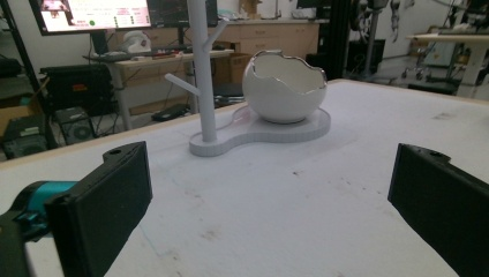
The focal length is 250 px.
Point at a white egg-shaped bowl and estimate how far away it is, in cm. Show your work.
Position in the image: (270, 89)
Opposite edges: (244, 70), (318, 106)
Size in pixels = √((318 - 244)² + (106 - 70)²) = 82 px
Actual size ≈ 12.5 cm
Distance from the camera = focal length · actual size / size in pixels = 250 · 12.5 / 82 = 38.1 cm
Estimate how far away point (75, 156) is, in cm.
34.4
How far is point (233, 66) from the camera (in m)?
2.248
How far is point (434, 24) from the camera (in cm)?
438.3
